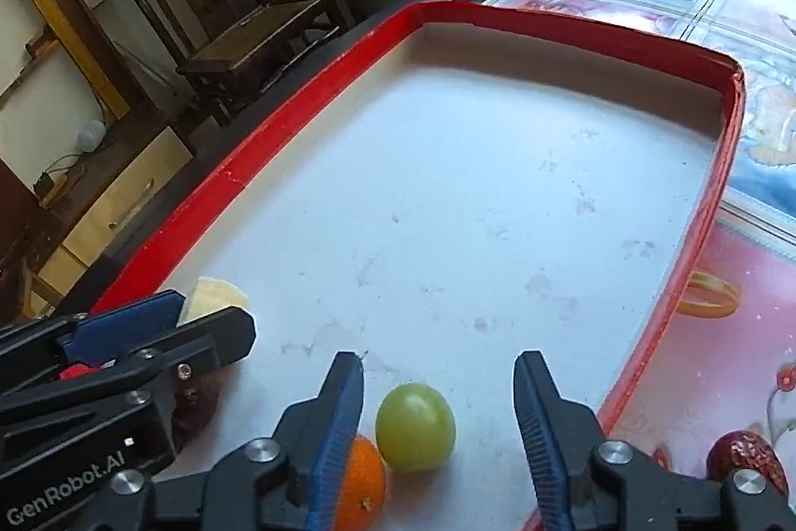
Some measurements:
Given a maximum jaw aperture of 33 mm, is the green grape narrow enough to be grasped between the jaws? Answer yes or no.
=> yes
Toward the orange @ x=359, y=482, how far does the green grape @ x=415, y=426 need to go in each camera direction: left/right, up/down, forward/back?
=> left by 14 mm / down by 11 mm / back by 13 mm
